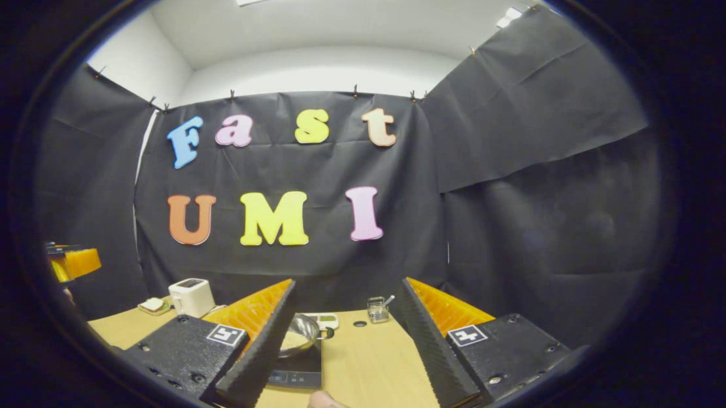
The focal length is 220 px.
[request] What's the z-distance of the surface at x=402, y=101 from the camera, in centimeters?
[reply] 130.8 cm
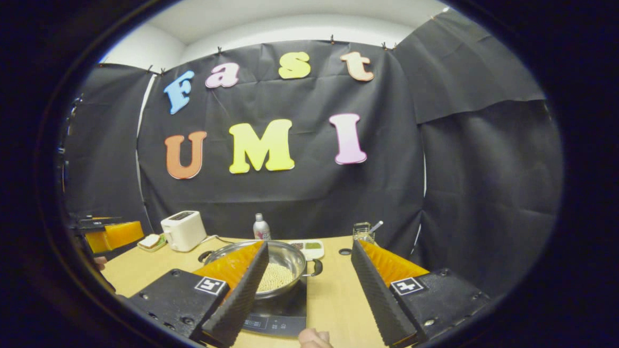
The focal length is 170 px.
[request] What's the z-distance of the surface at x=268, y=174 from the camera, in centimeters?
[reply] 88.1 cm
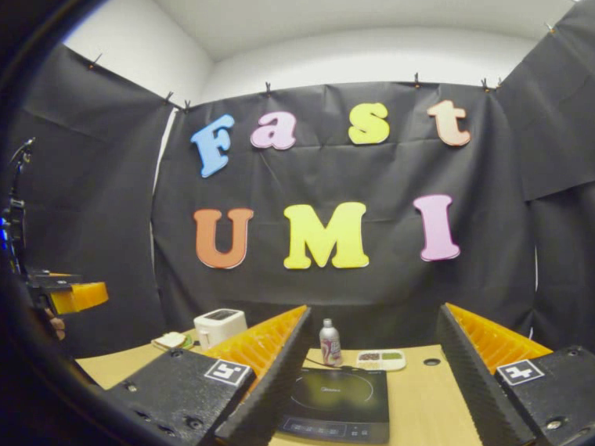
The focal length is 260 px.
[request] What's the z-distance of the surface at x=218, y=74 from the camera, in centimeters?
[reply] 244.9 cm
